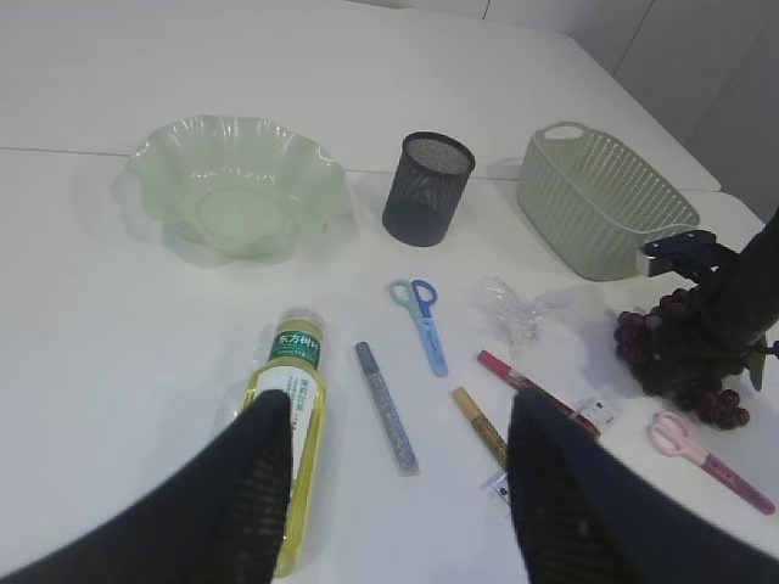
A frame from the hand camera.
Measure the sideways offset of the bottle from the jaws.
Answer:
Left by 7.9 cm
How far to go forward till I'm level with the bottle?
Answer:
28.9 cm
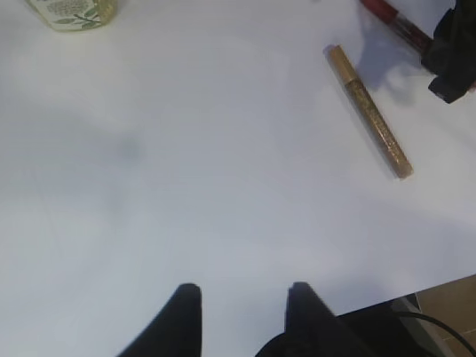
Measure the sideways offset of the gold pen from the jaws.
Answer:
Right by 9.8 cm
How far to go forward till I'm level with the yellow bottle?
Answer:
25.3 cm
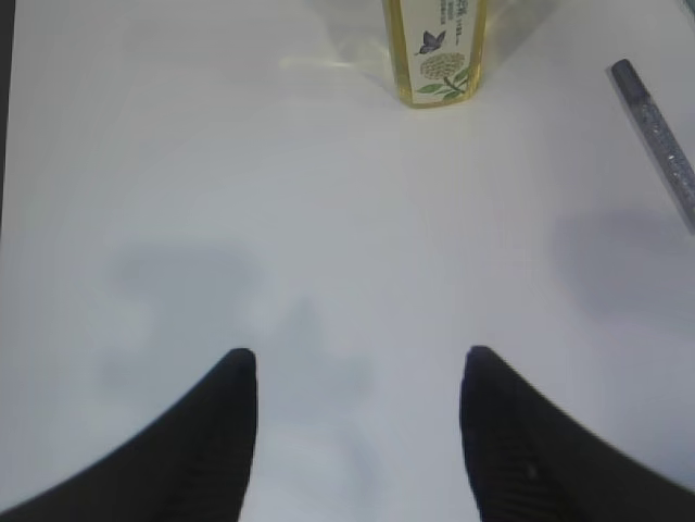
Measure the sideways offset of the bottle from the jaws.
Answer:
Right by 4.9 cm
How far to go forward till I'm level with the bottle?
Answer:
24.7 cm
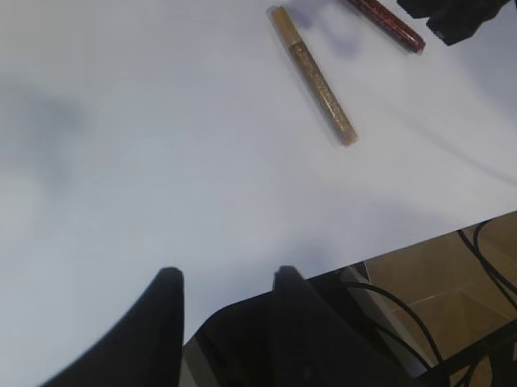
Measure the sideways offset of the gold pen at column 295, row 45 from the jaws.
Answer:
Right by 5.7 cm
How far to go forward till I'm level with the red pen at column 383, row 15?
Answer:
31.6 cm
